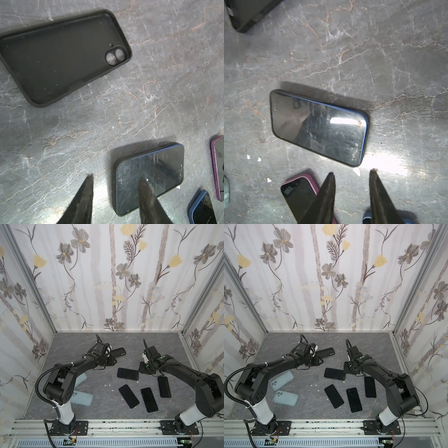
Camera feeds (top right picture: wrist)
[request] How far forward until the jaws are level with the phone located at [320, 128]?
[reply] Roughly 82 mm
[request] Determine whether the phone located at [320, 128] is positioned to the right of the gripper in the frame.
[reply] No
